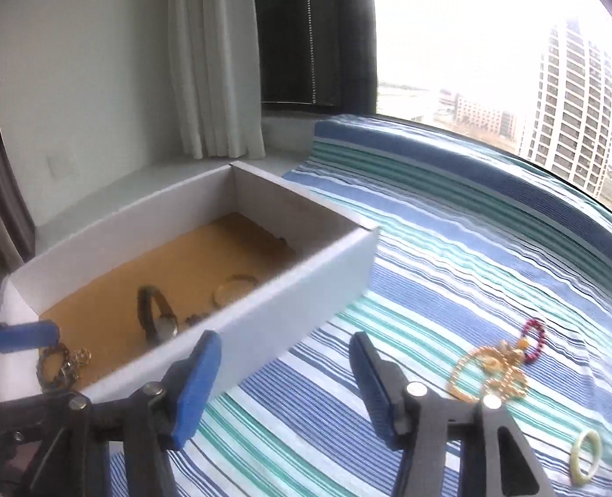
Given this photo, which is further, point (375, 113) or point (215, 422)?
point (375, 113)

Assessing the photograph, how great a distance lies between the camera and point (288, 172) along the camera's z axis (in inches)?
27.90

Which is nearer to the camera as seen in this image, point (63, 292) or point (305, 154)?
point (63, 292)

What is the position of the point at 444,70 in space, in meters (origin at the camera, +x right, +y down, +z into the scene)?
(0.410, -0.514, 0.592)

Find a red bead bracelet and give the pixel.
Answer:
(536, 340)

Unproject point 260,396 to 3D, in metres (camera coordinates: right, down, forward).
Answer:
(-0.044, 0.148, 0.242)

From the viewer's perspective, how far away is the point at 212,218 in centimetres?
50.6

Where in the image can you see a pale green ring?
[585, 450]

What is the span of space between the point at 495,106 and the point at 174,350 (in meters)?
0.888

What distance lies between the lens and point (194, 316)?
323mm

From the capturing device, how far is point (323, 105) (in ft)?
2.760

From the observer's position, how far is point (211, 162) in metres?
0.821

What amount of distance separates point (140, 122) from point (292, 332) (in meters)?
0.944

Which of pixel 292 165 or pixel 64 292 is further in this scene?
pixel 292 165

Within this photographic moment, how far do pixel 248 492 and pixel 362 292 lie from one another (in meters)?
0.273

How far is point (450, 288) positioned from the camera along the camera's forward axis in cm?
35.7

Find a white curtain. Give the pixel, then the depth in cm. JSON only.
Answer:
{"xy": [214, 68], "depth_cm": 66.5}

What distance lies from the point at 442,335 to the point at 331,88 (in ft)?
2.656

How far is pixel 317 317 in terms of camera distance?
30.0 centimetres

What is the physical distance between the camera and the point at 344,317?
1.070 feet

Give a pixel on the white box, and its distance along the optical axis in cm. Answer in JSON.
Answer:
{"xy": [311, 276], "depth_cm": 25.4}
